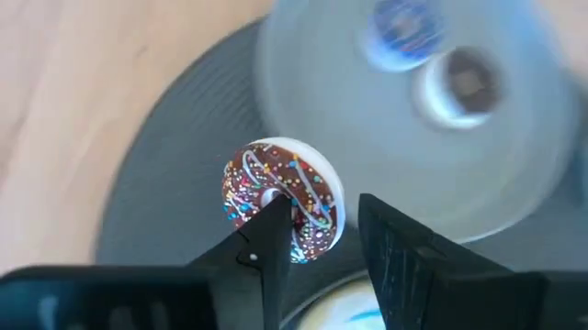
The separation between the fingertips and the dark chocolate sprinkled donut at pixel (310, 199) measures 1.4 centimeters.
